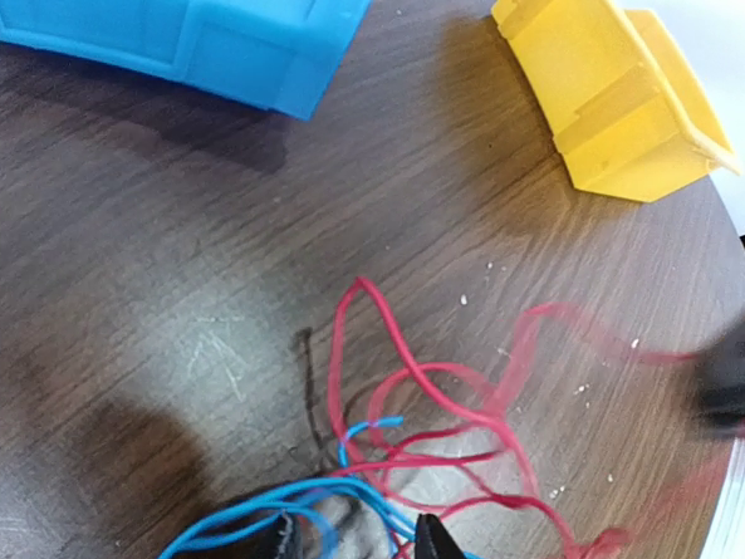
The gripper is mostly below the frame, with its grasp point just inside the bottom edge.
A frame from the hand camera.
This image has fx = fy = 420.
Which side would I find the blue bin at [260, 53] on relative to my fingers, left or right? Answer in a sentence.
In this image, the blue bin at [260, 53] sits on the gripper's left.
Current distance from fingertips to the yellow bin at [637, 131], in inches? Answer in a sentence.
The gap between the jaw tips and the yellow bin at [637, 131] is about 8.0 in.
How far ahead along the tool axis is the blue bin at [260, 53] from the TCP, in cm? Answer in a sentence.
In the pointing direction, the distance still to close between the jaws and the blue bin at [260, 53] is 5.0 cm.
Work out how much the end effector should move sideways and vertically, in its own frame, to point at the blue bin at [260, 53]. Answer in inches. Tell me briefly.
Shift 1.0 in left and 4.3 in up.
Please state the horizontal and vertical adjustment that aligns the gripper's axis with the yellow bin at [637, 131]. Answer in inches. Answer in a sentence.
It's 5.2 in right and 4.0 in up in the gripper's frame.
